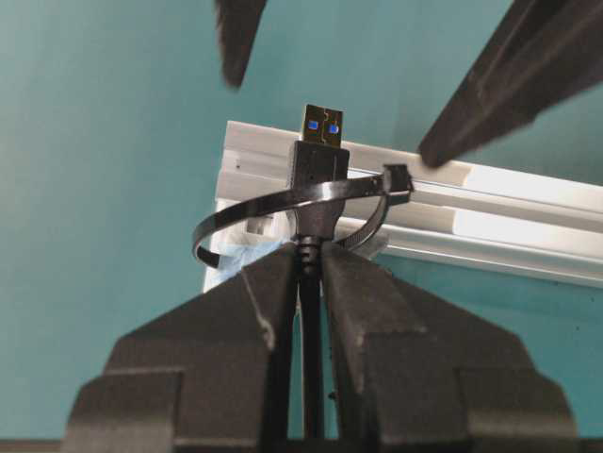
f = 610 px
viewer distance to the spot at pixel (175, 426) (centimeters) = 7.8
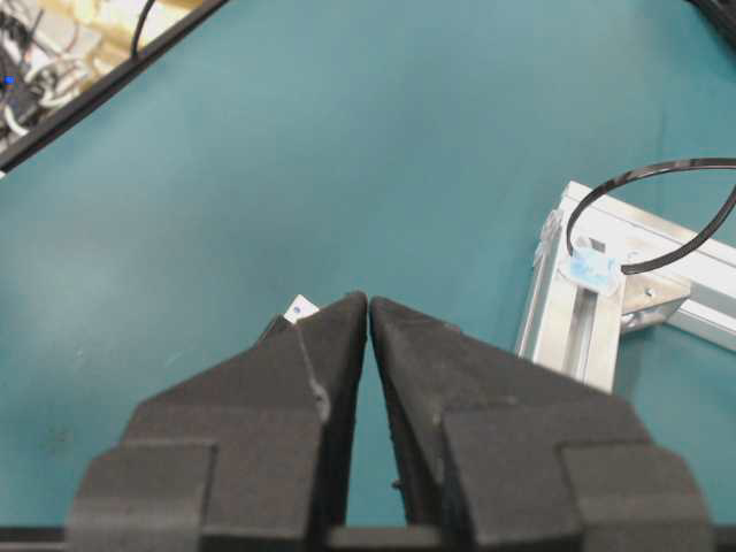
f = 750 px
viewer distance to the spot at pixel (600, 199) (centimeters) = 31.3
